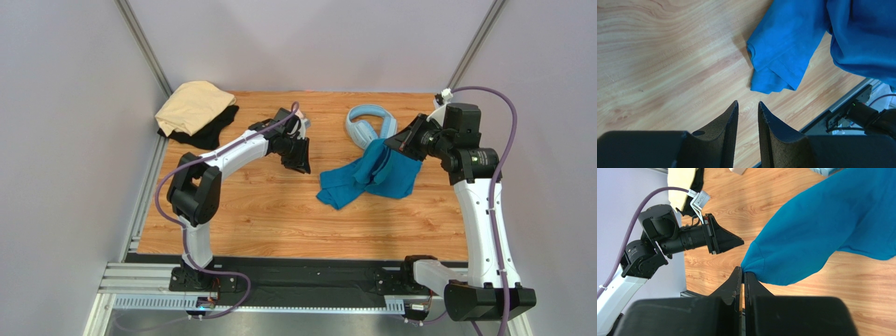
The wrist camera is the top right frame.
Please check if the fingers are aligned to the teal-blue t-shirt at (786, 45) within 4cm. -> No.
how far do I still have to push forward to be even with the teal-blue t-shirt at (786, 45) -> 4.5in from the fingertips.
